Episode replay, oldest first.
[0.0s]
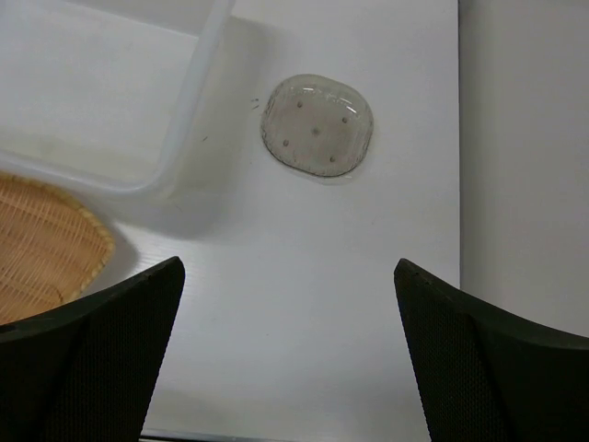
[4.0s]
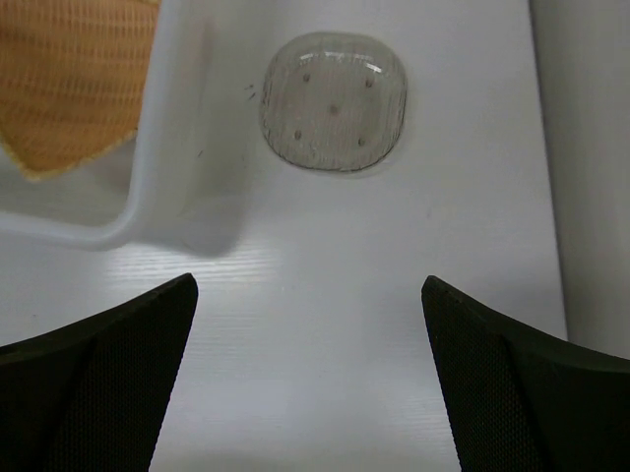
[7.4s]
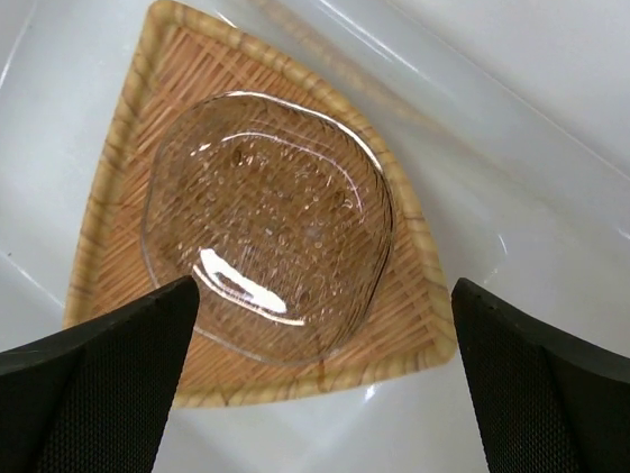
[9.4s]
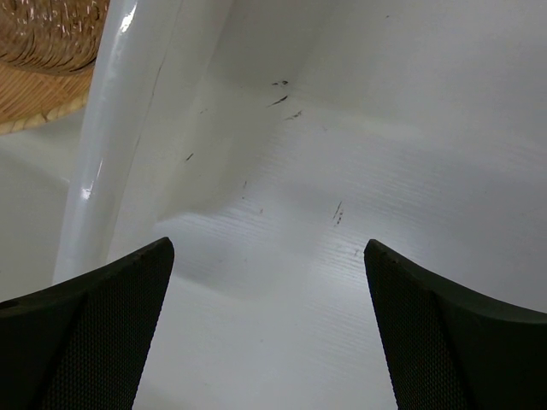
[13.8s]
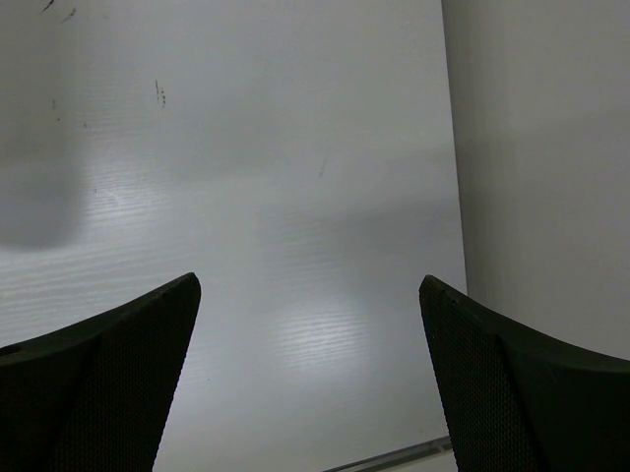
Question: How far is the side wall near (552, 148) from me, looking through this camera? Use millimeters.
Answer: 310 millimeters.

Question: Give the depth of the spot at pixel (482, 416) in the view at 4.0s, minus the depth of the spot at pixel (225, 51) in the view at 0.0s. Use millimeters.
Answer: -408 millimeters.

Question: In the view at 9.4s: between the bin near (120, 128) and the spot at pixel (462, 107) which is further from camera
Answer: The spot at pixel (462, 107).

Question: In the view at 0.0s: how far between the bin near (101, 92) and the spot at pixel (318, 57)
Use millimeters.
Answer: 296 millimeters.

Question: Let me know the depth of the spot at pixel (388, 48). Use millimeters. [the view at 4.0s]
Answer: 392 millimeters.

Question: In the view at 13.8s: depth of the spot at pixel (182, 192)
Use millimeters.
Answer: 292 millimeters.

